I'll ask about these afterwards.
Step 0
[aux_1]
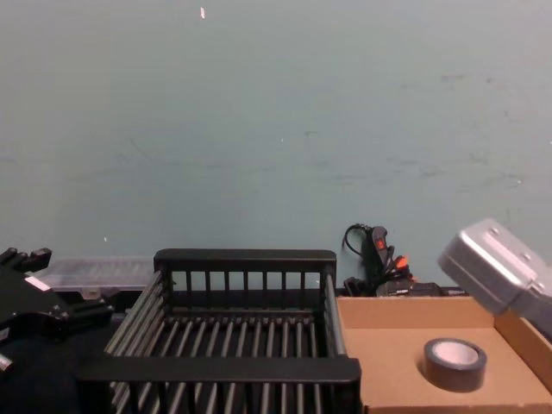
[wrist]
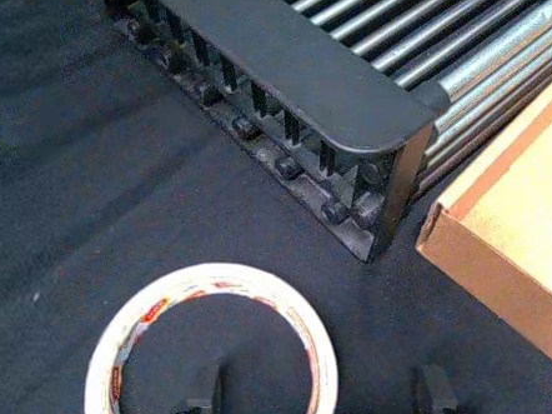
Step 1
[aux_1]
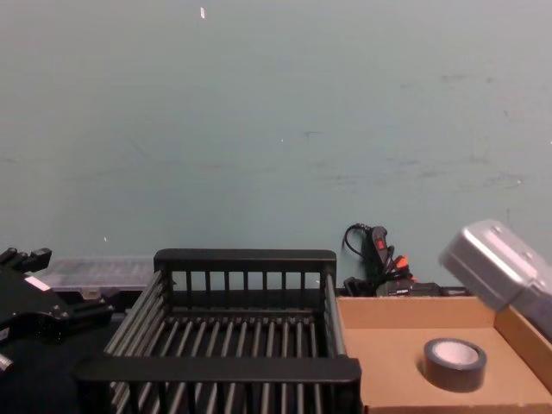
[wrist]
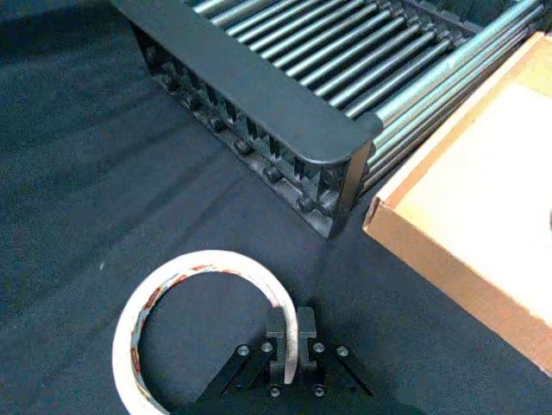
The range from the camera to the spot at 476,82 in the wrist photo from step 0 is 170 mm.
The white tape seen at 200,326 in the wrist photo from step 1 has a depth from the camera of 190 mm.
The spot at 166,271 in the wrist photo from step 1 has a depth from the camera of 195 mm.
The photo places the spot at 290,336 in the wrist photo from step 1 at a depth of 175 mm.
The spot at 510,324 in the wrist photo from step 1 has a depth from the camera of 168 mm.
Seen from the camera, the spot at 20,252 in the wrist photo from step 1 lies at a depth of 218 mm.
